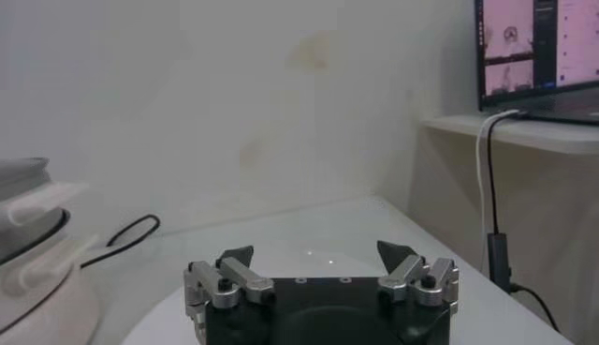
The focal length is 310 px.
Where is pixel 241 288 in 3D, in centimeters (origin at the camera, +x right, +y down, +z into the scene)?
(-3.0, 5.4, 14.9)

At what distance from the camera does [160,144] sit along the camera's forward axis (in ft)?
1.945

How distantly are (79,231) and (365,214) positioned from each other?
56.5cm

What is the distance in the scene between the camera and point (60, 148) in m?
0.559

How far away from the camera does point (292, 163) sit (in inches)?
26.00

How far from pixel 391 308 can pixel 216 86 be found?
0.543m

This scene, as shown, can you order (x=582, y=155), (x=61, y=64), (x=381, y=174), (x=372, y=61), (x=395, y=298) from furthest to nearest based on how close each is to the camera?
1. (x=381, y=174)
2. (x=372, y=61)
3. (x=61, y=64)
4. (x=582, y=155)
5. (x=395, y=298)

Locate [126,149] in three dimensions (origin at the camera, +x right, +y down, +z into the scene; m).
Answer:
(-0.332, -0.050, 0.582)

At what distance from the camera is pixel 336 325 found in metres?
0.127

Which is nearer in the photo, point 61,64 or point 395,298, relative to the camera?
point 395,298

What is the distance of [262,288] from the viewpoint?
0.143 meters

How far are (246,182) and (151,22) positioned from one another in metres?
0.335

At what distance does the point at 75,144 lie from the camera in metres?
0.563

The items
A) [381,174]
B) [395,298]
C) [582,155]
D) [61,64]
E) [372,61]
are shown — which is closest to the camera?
[395,298]

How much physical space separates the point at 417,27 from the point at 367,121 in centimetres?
21.8

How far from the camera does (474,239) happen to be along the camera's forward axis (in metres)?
0.821

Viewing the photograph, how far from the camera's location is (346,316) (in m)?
0.132

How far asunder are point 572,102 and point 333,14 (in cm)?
49.2

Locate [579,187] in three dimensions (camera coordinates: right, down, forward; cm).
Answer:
(57.6, 2.3, 64.0)

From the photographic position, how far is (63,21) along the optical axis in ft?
1.673

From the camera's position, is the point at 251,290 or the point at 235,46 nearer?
the point at 251,290

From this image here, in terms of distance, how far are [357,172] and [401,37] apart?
0.298m

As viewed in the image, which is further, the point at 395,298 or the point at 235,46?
the point at 235,46
